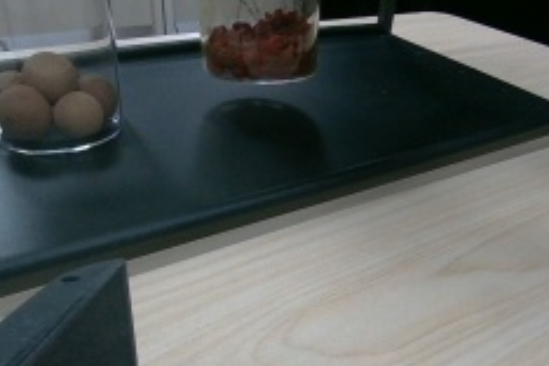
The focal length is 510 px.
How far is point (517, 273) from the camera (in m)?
0.206
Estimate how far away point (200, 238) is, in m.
0.206
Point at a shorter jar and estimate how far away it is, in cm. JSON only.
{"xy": [259, 15], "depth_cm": 25.6}
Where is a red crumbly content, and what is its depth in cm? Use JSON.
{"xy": [263, 50], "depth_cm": 26.4}
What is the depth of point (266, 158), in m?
0.248
